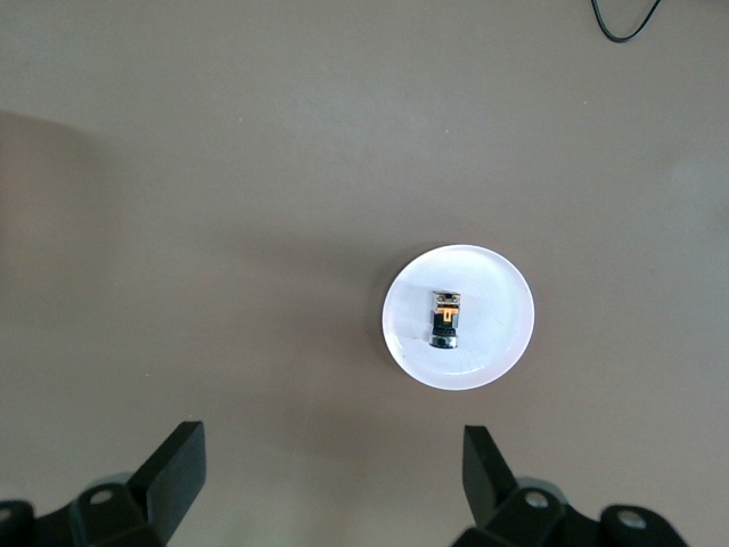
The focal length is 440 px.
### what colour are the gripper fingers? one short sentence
The gripper fingers are black.

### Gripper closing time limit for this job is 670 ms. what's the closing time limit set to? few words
670 ms

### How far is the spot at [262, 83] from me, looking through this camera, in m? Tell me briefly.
It's roughly 0.503 meters from the lens.

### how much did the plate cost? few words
Can't tell from the photo.

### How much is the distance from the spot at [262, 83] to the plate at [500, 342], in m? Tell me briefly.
About 0.423 meters.

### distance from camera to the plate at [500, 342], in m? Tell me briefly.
Roughly 0.557 meters from the viewpoint.

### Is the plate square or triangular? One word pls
Round

